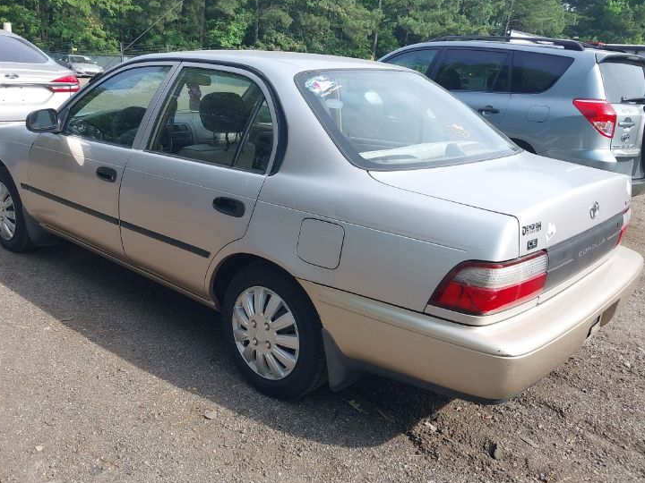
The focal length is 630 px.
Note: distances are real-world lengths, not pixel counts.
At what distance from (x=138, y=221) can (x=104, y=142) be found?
2.20 ft

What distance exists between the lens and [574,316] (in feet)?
8.92

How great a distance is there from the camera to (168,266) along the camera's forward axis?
3.56 m

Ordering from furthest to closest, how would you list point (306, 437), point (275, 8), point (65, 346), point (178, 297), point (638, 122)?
point (275, 8) → point (638, 122) → point (178, 297) → point (65, 346) → point (306, 437)

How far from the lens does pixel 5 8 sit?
37041mm

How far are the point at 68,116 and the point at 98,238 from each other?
0.91m

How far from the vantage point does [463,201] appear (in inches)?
99.1

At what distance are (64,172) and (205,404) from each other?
2023 millimetres

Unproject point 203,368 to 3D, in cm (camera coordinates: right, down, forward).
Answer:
(-65, 70, 343)

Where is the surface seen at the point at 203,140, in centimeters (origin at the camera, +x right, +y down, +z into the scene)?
(-64, -54, 343)

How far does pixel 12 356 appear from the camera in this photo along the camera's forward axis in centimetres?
343

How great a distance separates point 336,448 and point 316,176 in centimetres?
122

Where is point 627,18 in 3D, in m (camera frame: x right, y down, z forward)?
(30.68, -22.48, 64.84)

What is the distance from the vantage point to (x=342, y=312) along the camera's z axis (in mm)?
2699

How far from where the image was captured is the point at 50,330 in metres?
3.77

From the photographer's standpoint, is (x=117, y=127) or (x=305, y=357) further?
(x=117, y=127)

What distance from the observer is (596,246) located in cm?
297

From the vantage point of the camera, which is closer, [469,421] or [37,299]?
[469,421]

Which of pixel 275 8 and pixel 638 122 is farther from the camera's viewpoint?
pixel 275 8

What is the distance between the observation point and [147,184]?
3559mm

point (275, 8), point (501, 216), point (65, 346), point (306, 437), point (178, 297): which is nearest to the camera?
point (501, 216)

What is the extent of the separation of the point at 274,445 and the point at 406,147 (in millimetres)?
1546

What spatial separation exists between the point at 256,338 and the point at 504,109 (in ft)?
14.1
